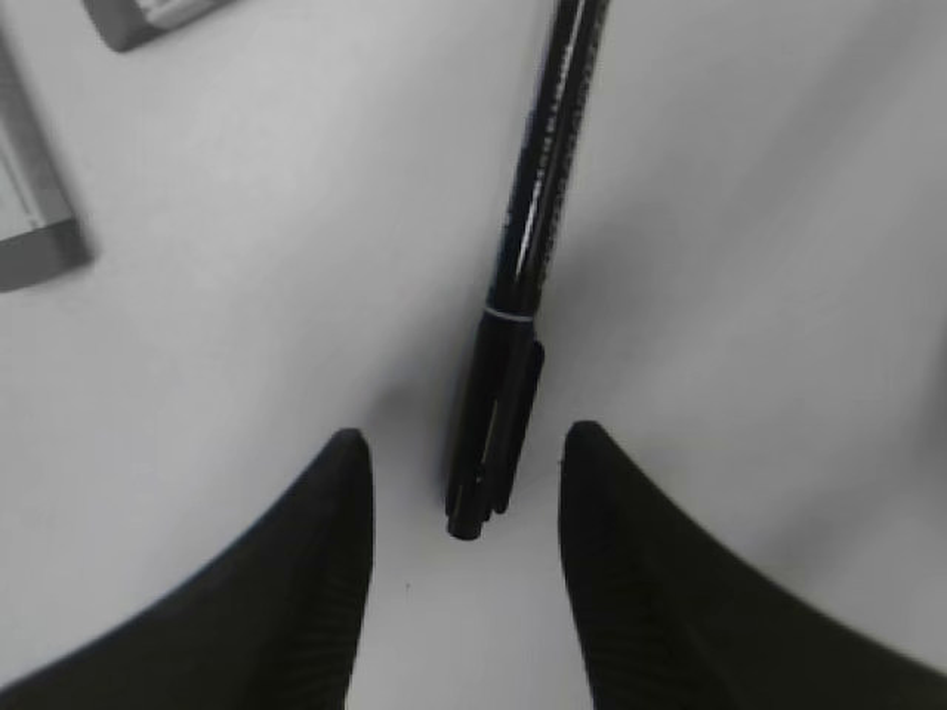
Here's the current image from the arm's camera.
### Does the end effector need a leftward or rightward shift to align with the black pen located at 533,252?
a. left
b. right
b.

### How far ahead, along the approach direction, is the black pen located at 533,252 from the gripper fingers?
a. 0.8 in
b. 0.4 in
a.

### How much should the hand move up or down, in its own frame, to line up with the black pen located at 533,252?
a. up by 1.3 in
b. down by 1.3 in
a.

